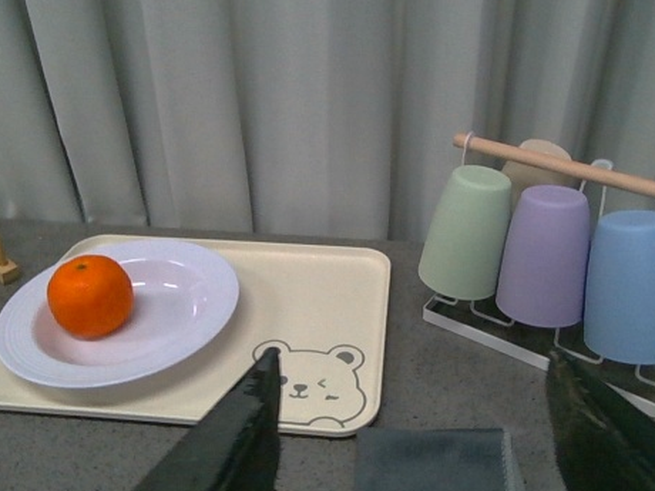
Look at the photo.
Q: Give me the depth of the surface at [44, 47]. Tell me briefly.
A: Depth: 0.617 meters.
Q: How much distance separates the camera from the cup rack at [598, 177]? Tell me briefly.
A: 0.468 meters.
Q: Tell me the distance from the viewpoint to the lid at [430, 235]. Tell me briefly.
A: I don't see the lid anywhere in the frame.
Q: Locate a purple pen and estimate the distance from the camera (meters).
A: I can't answer that: there isn't a purple pen in the photo.
